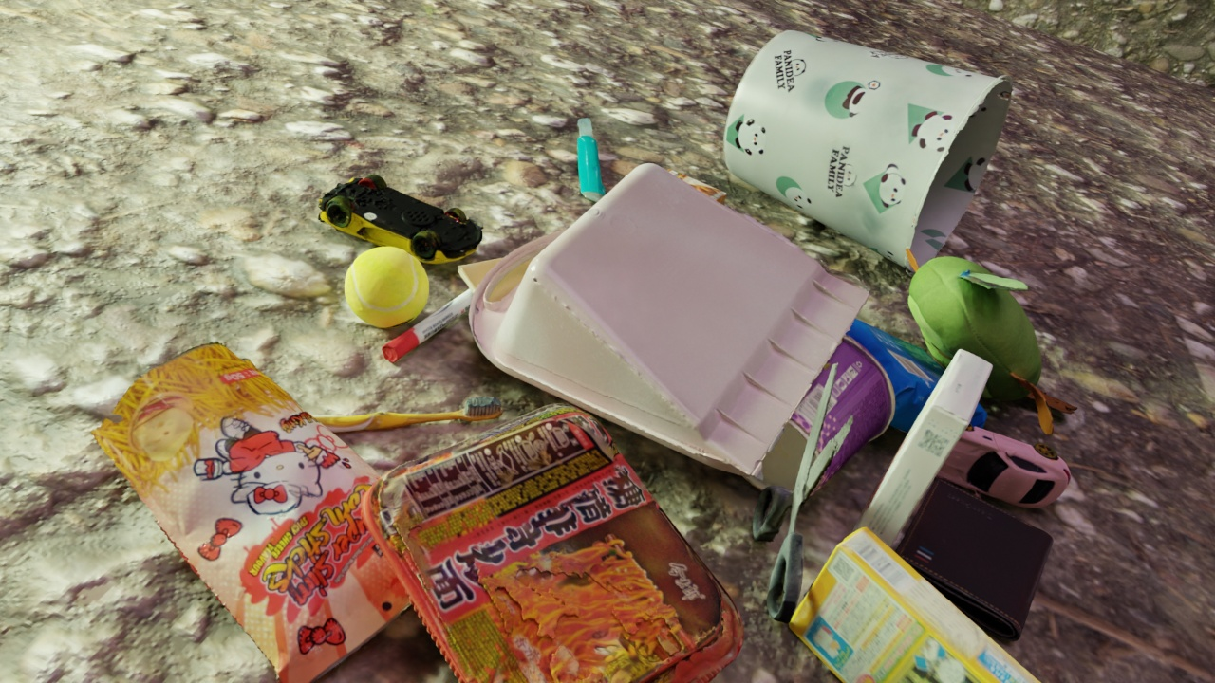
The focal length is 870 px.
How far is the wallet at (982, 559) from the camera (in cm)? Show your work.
Edge pixels: (906, 527), (1035, 594)
Actual size parallel to the image plane ≈ 10.8 cm
Size in the image = √((1035 − 906)² + (594 − 527)²) = 145 px
Depth = focal length × actual size / size in the image = 870 × 10.8 / 145 = 64.8 cm
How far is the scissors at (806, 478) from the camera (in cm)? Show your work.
Edge pixels: (837, 363), (766, 596)
Actual size parallel to the image plane ≈ 15.4 cm
Size in the image = √((837 − 766)² + (596 − 363)²) = 244 px
Depth = focal length × actual size / size in the image = 870 × 15.4 / 244 = 54.9 cm
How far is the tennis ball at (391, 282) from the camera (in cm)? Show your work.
Edge pixels: (343, 287), (429, 287)
Actual size parallel to the image plane ≈ 6.8 cm
Size in the image = 429 − 343 = 86 px
Depth = focal length × actual size / size in the image = 870 × 6.8 / 86 = 68.8 cm
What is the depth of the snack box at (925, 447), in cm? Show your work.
Edge pixels: (981, 357), (875, 534)
Actual size parallel to the image plane ≈ 14.2 cm
Size in the image = √((981 − 875)² + (534 − 357)²) = 206 px
Depth = focal length × actual size / size in the image = 870 × 14.2 / 206 = 60.0 cm
